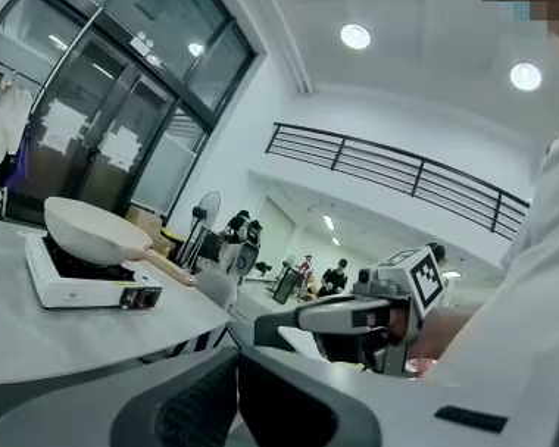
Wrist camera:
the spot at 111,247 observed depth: 0.39m.
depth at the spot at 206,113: 3.55m.
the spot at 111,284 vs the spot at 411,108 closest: The spot at 111,284.
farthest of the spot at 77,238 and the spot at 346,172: The spot at 346,172.
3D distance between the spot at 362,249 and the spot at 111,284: 6.47m.
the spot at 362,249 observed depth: 6.25m.
